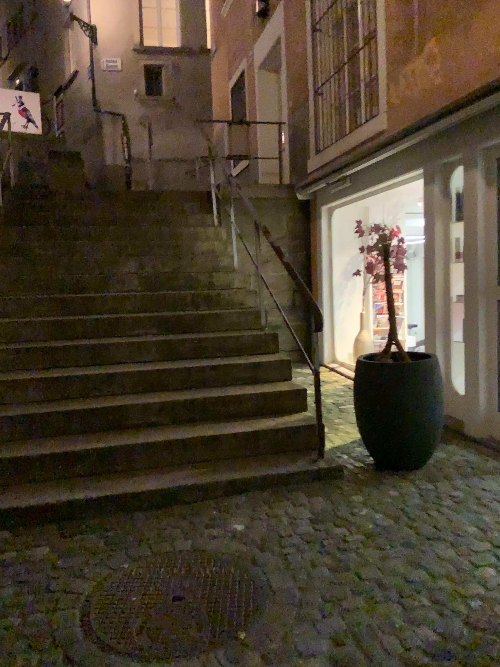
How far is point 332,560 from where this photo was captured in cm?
245

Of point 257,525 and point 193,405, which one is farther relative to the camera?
point 193,405

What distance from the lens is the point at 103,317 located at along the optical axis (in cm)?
449

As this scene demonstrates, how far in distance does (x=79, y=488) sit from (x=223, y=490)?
79 centimetres

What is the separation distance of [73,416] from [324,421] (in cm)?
195

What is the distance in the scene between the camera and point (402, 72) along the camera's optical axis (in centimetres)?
448

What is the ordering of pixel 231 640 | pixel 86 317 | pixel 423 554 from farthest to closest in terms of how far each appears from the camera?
pixel 86 317 > pixel 423 554 > pixel 231 640

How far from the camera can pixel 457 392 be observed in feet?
14.1

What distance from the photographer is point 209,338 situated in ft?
14.6

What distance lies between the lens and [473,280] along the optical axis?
3.93 metres

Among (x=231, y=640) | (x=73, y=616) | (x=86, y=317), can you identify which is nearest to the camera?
(x=231, y=640)

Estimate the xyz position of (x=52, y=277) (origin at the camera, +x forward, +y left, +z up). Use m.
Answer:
(4.89, 1.71, 0.49)

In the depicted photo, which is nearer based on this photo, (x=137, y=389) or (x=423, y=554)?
(x=423, y=554)

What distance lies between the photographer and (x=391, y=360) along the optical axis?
3.41 m

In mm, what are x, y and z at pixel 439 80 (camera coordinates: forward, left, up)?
(4049, -1363, 1825)

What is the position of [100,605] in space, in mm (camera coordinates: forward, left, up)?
(2199, 579, -1053)

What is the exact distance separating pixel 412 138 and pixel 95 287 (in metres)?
2.84

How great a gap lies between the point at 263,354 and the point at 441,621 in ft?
8.33

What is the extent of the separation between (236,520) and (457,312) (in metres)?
2.44

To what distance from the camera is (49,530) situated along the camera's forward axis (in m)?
2.79

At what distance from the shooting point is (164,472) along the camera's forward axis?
3.26 metres

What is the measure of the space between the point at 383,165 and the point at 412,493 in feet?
9.33

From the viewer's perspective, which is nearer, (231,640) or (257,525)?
(231,640)
